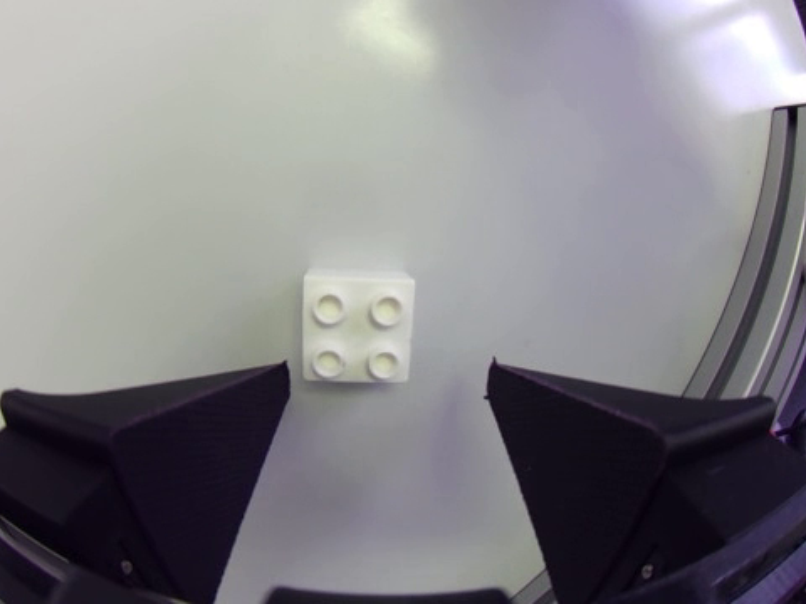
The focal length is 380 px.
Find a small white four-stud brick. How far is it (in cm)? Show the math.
Pixel: (361, 328)
Edge pixels: (302, 324), (411, 329)
Span in pixels = √((411 − 302)² + (329 − 324)²) = 109 px
Actual span ≈ 3.5 cm
Distance = focal length × actual span ÷ span in pixels = 380 × 3.5 ÷ 109 = 12.2 cm
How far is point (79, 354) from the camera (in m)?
0.118
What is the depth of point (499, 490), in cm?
14.4
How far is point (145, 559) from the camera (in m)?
0.043
